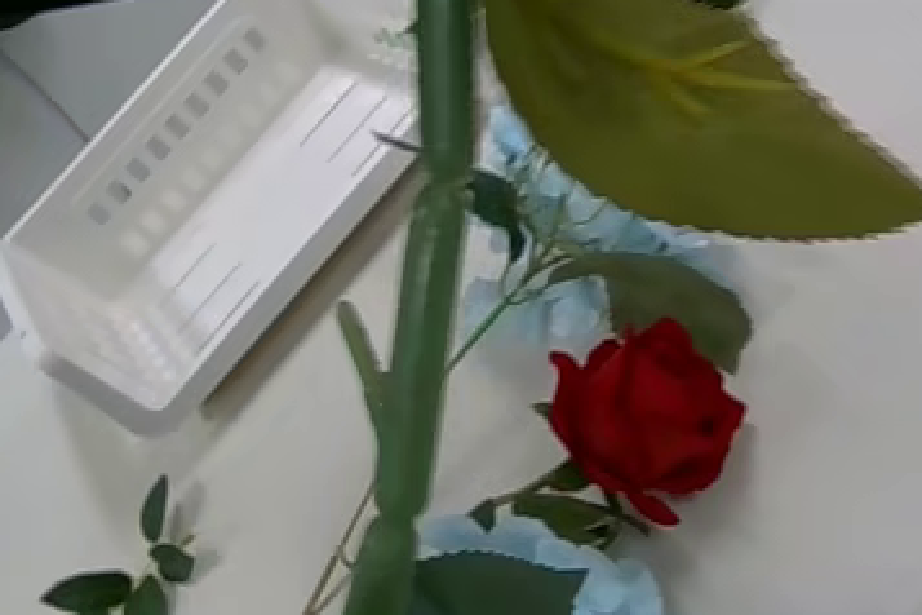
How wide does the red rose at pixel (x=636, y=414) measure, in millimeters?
Approximately 73 millimeters.

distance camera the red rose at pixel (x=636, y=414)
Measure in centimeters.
Estimated at 41.5 centimeters.

